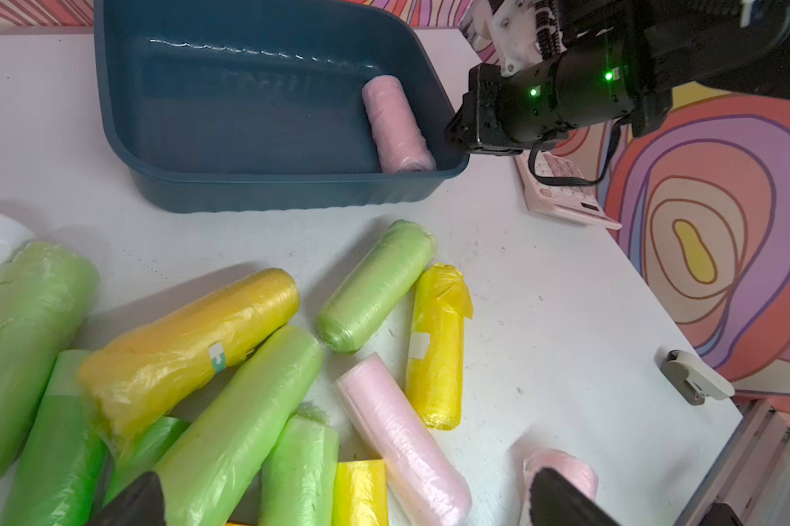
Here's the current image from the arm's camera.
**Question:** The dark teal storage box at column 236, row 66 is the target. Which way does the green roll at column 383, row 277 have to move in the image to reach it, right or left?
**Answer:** left

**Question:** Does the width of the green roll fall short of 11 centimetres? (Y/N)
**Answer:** Y

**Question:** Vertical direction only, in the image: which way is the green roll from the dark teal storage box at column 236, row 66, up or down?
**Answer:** down

